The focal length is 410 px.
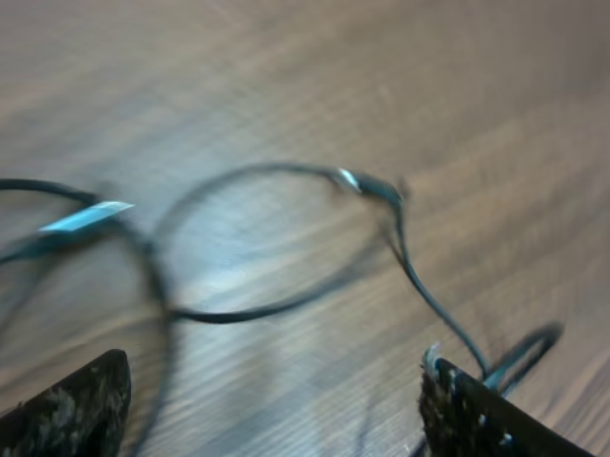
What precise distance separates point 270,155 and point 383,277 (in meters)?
0.10

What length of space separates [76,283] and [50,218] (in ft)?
0.11

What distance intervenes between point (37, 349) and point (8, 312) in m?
0.02

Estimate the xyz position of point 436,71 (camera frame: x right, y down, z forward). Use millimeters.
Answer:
(88, -106, 284)

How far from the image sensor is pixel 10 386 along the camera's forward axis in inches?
6.76

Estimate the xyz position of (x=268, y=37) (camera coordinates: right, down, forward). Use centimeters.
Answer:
(-2.2, -11.5, 24.6)

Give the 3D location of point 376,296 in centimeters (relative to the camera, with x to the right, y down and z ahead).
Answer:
(4.1, 3.9, 23.8)

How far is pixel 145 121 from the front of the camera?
0.21 metres

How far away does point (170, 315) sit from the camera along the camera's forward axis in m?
0.20

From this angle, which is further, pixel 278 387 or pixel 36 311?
pixel 278 387

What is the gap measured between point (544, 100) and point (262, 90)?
0.21 meters

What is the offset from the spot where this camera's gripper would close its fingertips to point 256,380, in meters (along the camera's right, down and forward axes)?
(-0.019, 0.043, 0.113)

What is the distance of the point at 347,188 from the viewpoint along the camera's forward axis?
0.24 m

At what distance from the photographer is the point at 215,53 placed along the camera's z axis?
233 mm

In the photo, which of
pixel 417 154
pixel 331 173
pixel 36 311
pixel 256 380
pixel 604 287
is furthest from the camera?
pixel 604 287

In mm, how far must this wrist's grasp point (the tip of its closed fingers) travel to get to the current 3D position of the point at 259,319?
120

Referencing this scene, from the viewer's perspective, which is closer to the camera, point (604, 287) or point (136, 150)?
point (136, 150)

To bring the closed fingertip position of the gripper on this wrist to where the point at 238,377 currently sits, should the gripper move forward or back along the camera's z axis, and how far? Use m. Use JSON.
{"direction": "forward", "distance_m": 0.110}

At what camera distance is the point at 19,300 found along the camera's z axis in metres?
0.18

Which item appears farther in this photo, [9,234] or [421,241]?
[421,241]

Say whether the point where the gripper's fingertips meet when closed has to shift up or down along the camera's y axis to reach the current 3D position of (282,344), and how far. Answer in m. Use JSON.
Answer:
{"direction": "down", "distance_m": 0.027}

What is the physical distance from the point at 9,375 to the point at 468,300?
24.6 centimetres

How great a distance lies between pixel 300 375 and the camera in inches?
8.48

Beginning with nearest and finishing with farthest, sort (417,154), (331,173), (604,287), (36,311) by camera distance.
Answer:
1. (36,311)
2. (331,173)
3. (417,154)
4. (604,287)

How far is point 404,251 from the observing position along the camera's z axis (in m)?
0.25

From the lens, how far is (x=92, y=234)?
0.19m

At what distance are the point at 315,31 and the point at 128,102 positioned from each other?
0.404 feet
